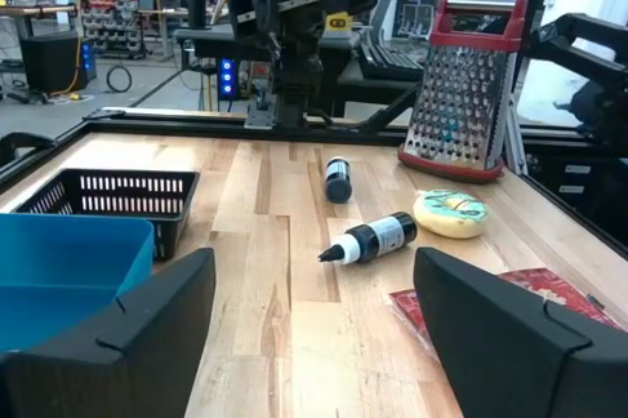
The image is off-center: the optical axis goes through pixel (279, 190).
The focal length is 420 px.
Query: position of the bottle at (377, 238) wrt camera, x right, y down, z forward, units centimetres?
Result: (9.5, 4.7, 40.9)
